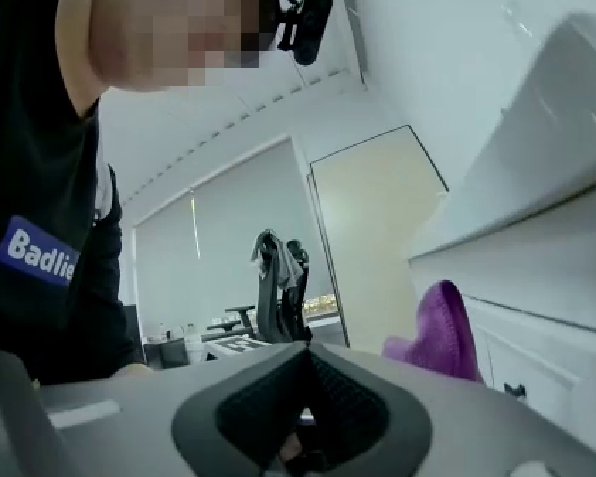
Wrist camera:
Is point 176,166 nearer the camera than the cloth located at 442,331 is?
No
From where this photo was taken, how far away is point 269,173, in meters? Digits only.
2.62
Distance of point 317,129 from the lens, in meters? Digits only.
2.25
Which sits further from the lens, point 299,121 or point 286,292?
point 299,121
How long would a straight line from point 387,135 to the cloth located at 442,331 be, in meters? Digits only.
1.85
